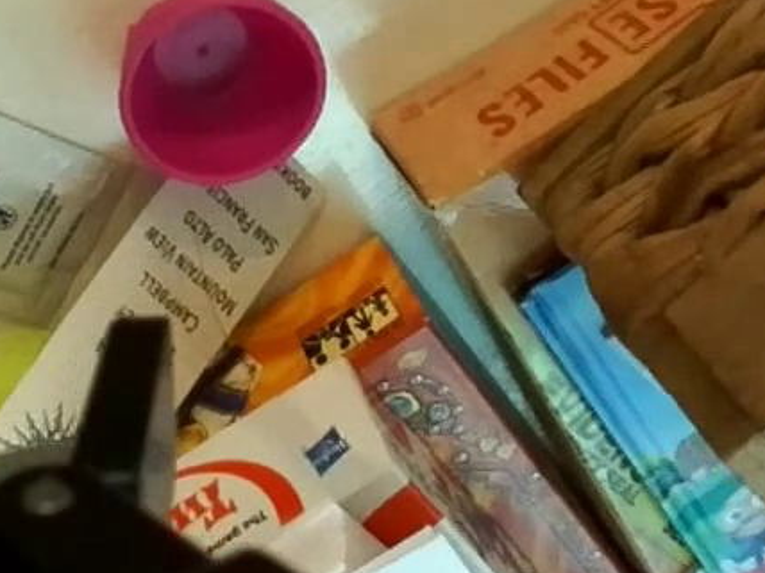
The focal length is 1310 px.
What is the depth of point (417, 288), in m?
0.454
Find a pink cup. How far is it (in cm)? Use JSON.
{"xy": [226, 61], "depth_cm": 39.4}
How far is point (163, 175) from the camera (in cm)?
37.1
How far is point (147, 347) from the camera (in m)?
0.148
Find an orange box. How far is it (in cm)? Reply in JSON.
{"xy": [495, 106], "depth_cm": 39.0}
